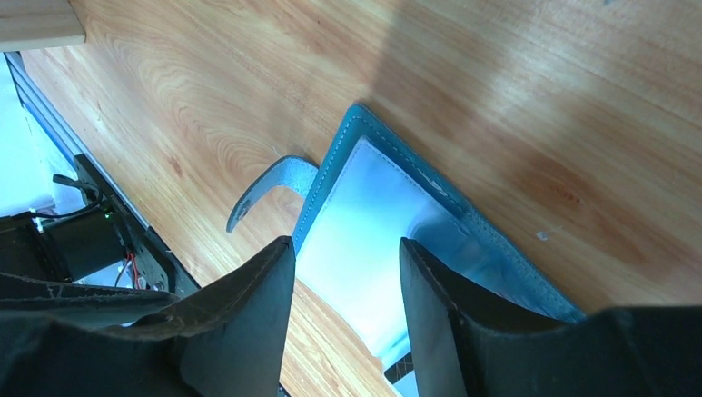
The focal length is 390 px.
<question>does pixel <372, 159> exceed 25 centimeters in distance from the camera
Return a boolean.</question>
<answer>false</answer>
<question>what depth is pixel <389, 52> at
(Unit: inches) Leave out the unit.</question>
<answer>5.1</answer>
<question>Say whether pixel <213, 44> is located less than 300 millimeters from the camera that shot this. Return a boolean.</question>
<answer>true</answer>
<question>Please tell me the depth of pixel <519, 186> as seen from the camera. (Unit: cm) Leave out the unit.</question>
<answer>11.8</answer>
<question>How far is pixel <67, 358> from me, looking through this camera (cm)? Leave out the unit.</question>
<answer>3.5</answer>
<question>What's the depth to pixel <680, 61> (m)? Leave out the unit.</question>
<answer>0.084</answer>
